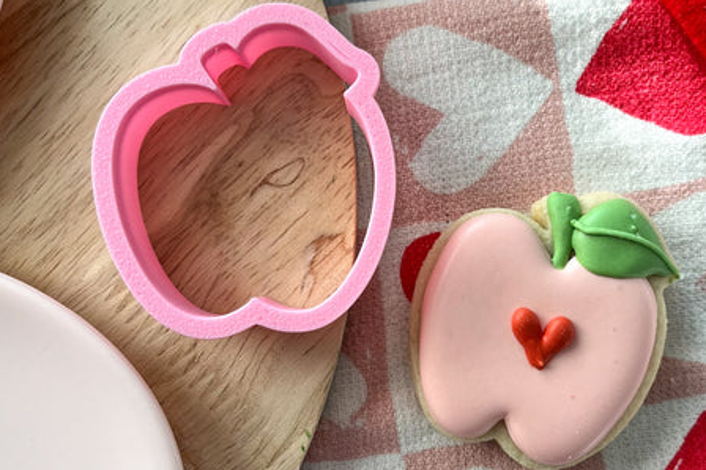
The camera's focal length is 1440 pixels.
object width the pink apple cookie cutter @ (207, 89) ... 8.0 centimeters.
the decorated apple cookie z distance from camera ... 40.0 centimeters.
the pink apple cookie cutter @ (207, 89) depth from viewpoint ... 38.1 centimeters.
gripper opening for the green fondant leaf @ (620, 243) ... 2.1 centimeters.
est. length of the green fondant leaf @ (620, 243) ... 3.2 centimeters.
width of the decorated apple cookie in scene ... 7.2 centimeters.
